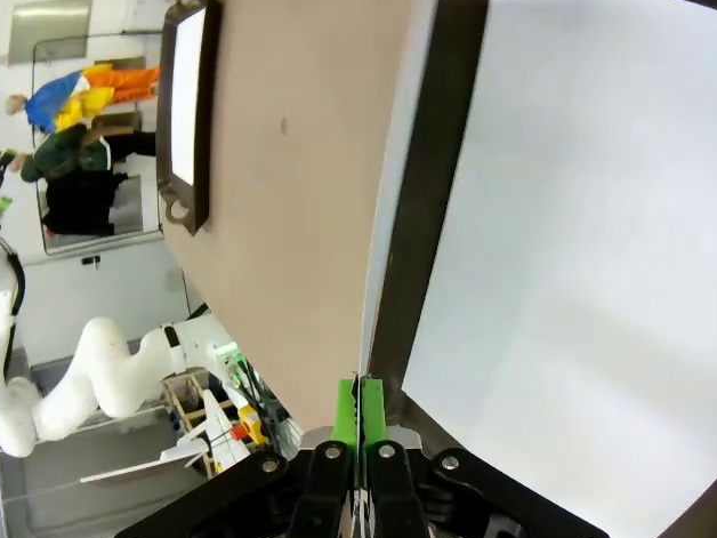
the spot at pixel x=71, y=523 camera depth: 2.31 m
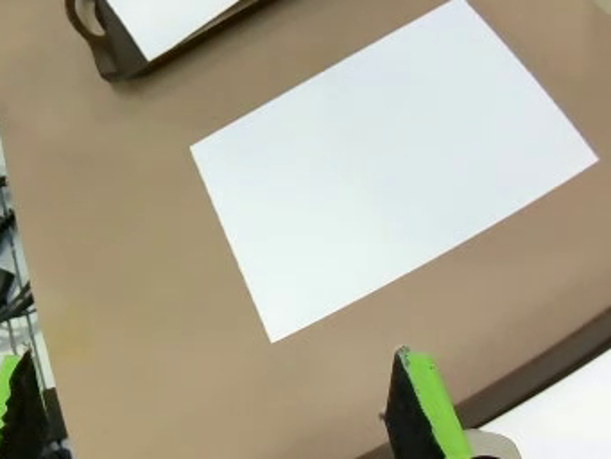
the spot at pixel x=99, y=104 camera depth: 0.65 m
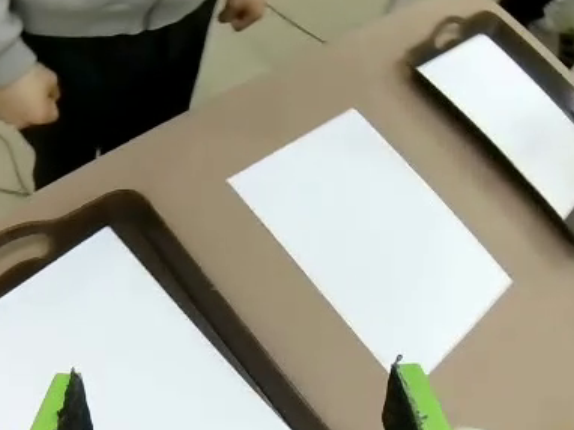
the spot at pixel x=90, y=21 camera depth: 0.62 m
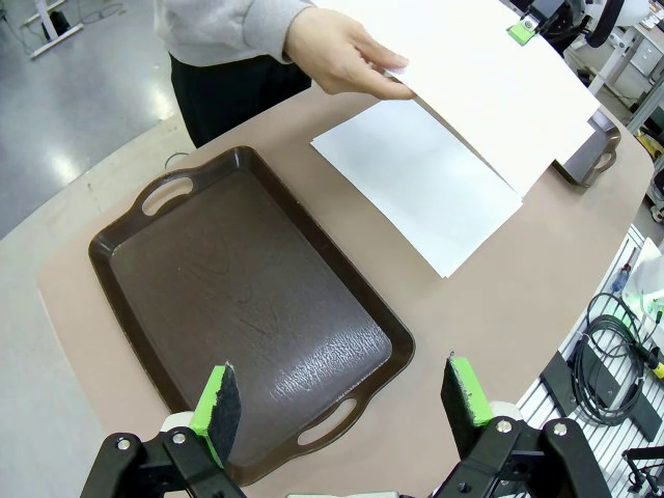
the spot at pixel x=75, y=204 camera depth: 1.47 m
